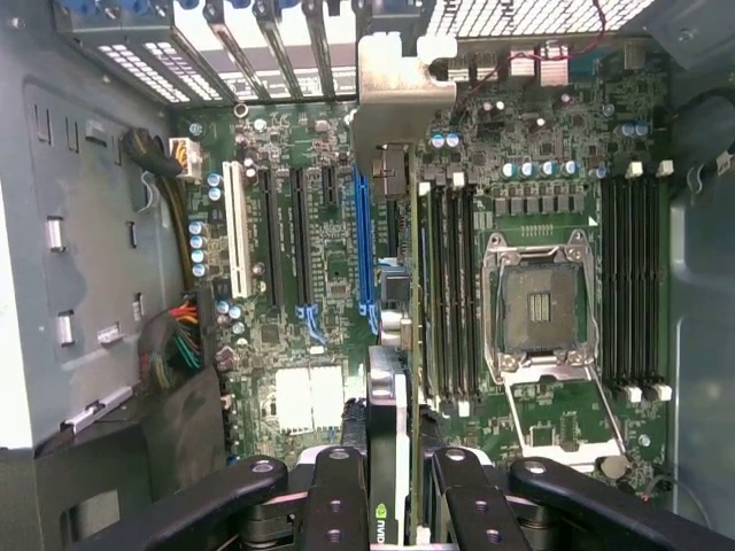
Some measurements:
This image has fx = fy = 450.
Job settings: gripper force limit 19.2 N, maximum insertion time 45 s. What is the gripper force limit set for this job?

19.2 N

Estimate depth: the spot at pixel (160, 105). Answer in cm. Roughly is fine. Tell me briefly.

The spot at pixel (160, 105) sits 28 cm from the camera.

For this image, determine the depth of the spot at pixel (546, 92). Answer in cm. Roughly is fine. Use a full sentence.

Relative to the camera, the spot at pixel (546, 92) sits at a depth of 28 cm.

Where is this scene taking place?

Inside an open computer case

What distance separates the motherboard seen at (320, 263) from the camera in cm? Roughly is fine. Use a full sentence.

The camera sees the motherboard seen at (320, 263) at a depth of 30 cm.

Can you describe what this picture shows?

A robot gripper holds an upright NVIDIA-branded card over the green circuit board inside an open desktop computer.

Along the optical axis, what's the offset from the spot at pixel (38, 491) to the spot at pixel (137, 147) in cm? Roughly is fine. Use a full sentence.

In this image, the spot at pixel (137, 147) is behind the spot at pixel (38, 491) by roughly 7 cm.

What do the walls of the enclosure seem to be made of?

They seem to be made of grey sheet metal.

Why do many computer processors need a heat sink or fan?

They give off heat while working and could overheat without cooling.

